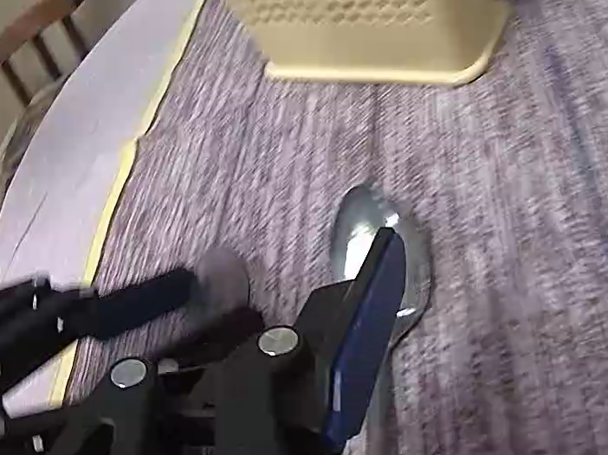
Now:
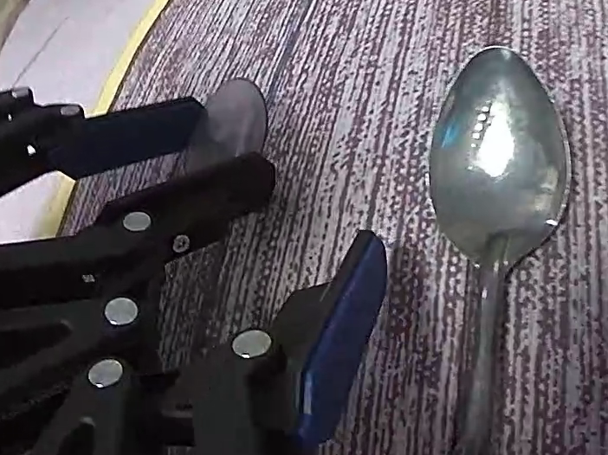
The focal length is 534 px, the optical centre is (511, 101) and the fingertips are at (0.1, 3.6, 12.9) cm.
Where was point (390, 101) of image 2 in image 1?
[301, 235]
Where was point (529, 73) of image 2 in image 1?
[384, 201]
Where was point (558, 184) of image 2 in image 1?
[421, 280]
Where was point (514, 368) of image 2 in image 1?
[402, 419]
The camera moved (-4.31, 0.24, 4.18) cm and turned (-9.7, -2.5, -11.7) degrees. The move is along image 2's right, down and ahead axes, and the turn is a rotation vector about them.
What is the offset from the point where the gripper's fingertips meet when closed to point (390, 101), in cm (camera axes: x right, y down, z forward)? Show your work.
In image 1: (301, 235)
Lens distortion: too large to triangulate
Depth by eye ≈ 16.3 cm
Right of the camera = (x - centre x) · depth / focal length = (390 - 511) · 16.3 / 534 = -3.7 cm
Down from the camera = (y - centre y) · depth / focal length = (101 - 101) · 16.3 / 534 = 0.0 cm
From the fingertips = (right, down, depth) - fingertips = (-3.7, 0.0, 16.3) - (0.1, 3.6, 12.9) = (-3.8, -3.6, 3.4) cm
Between the fingers? no
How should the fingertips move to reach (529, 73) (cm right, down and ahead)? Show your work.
In image 1: (384, 201)
Lens distortion: small
Without the rotation = (384, 201) rotated by (9.7, 2.5, 11.7) degrees = (402, 85)
Disparity in x = 402 - 529 = -127 px
Pixels from centre = 402 - 511 = -109 px
Depth = (focal length · move right - pixels from centre · move ahead) / disparity = (534 · (-4.31) - (-109) · 4.18) / (-127) = (-2301.54 - (-455.62)) / (-127) = -1845.92 / (-127) = 14.5 cm
Right of the camera = (x - centre x) · depth / focal length = (529 - 511) · 14.5 / 534 = 0.5 cm
Down from the camera = (y - centre y) · depth / focal length = (73 - 101) · 14.5 / 534 = -0.8 cm
From the fingertips = (right, down, depth) - fingertips = (0.5, -0.8, 14.5) - (0.1, 3.6, 12.9) = (0.4, -4.4, 1.6) cm
Between the fingers? no
